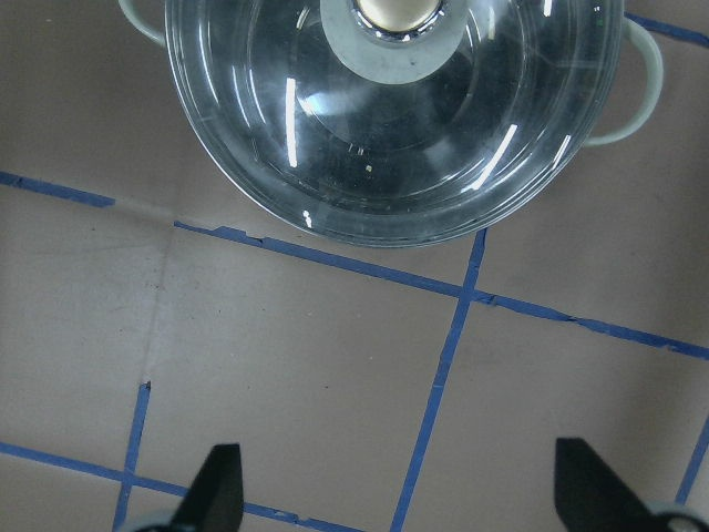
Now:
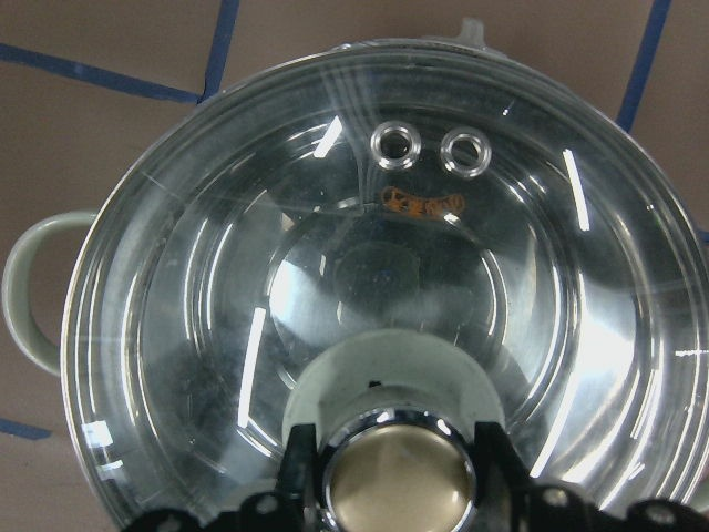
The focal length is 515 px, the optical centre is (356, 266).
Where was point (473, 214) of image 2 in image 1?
out of view
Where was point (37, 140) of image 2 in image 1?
out of view
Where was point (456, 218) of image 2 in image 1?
out of view
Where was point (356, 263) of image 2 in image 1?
out of view
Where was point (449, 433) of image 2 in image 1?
out of view
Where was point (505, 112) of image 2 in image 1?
out of view
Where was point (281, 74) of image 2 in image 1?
out of view
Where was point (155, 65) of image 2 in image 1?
out of view
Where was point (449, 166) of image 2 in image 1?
out of view
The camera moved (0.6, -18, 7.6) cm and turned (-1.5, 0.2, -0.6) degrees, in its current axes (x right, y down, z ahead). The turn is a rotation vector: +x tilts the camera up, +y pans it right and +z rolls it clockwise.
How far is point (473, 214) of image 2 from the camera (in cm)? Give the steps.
In image 1: out of view, so can't triangulate
Depth by eye: about 21.1 cm
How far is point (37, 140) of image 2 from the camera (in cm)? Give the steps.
In image 1: out of view, so can't triangulate
Depth by eye: about 31.1 cm
